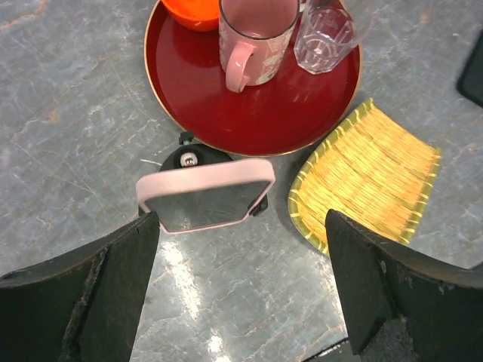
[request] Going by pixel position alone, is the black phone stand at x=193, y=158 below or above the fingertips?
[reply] The black phone stand at x=193, y=158 appears above the fingertips in the picture.
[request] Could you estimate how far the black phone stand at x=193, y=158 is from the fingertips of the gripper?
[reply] About 10.0 cm from the black phone stand at x=193, y=158.
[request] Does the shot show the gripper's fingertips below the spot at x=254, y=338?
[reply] No.
